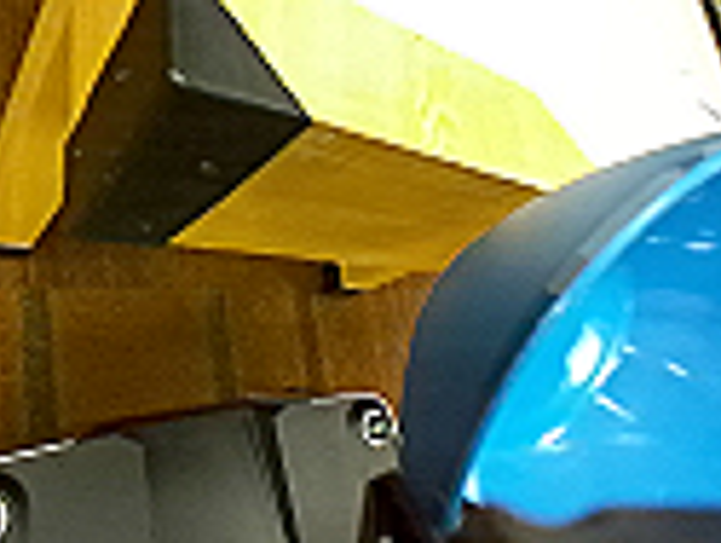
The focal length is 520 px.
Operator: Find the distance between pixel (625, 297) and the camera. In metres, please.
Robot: About 0.175 metres from the camera.
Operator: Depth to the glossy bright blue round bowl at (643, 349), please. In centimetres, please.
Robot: About 18.1 centimetres.
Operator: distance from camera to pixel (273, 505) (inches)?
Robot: Close to 27.8 inches.
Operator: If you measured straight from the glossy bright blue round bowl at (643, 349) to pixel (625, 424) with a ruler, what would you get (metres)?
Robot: Estimated: 0.026 metres.
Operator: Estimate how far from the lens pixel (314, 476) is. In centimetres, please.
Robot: Depth: 72.8 centimetres.
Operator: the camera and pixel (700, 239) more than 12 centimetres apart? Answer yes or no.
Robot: yes
